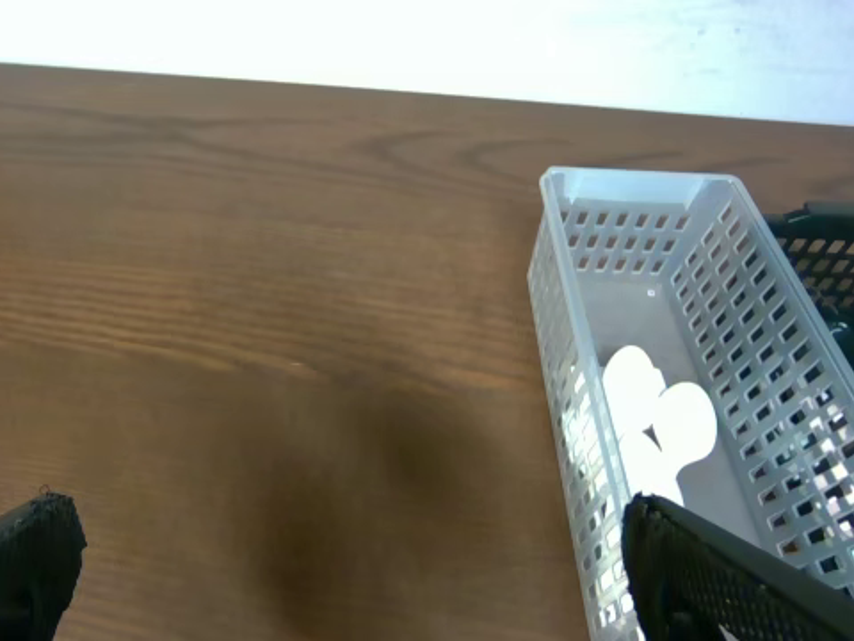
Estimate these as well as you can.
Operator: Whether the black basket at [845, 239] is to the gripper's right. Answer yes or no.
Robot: yes
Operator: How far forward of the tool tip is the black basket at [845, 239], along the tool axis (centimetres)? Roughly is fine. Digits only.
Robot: 27
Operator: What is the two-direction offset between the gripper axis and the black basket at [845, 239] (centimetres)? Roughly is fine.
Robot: right: 31, down: 4
